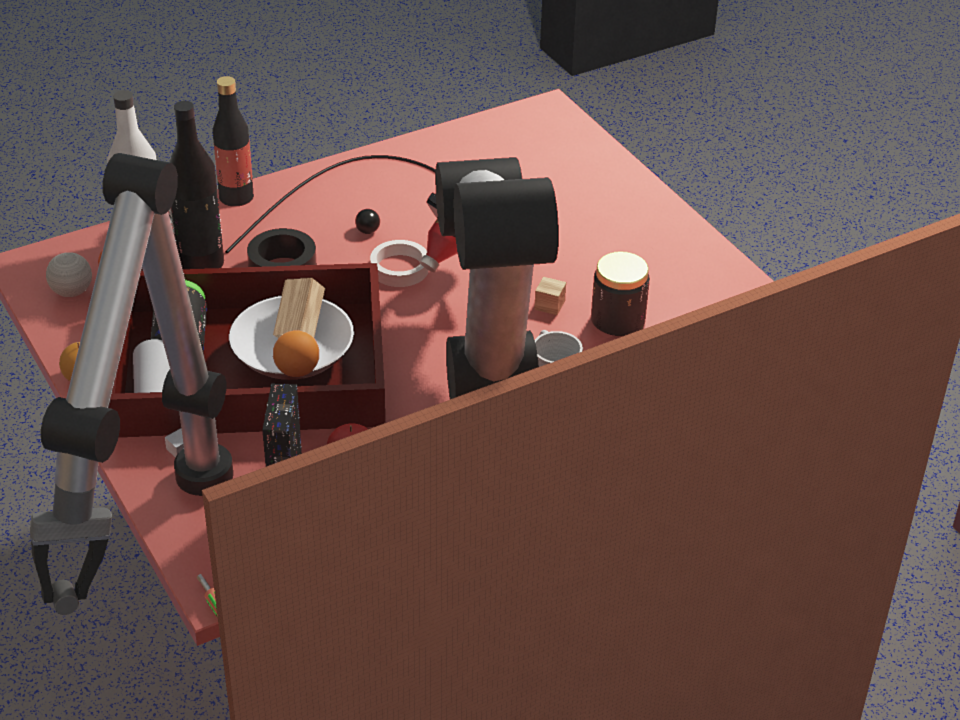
Q: Quick one: depth of the ball at pixel (68, 274)?
A: I'd say 2.71 m.
Q: What's the depth to the surface at (781, 261)?
A: Around 4.30 m.
Q: Of the two, the surface at (230, 125) and the surface at (564, 642), which one is farther back?
A: I'd go with the surface at (230, 125).
Q: Is the cube at pixel (550, 295) more distant from the camera than 4 m? Yes or no?
A: no
Q: How far away from the viewer does the surface at (128, 412) sit?
A: That's 2.48 m.
Q: Determine whether the surface at (309, 410) is located at a distance greater than 5.1 m from the camera. Yes or no?
A: no
